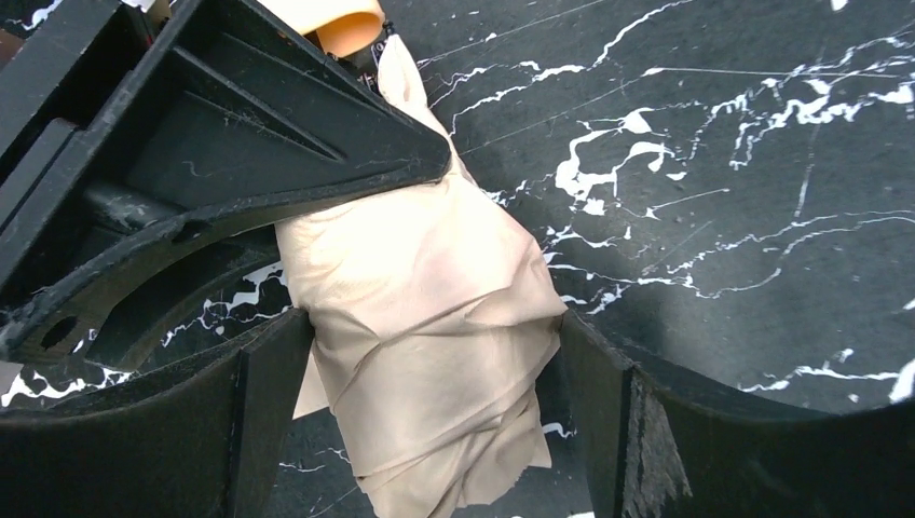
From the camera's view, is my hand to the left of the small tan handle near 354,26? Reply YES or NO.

NO

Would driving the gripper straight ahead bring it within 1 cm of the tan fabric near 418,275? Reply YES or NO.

NO

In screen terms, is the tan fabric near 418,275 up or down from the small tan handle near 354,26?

down

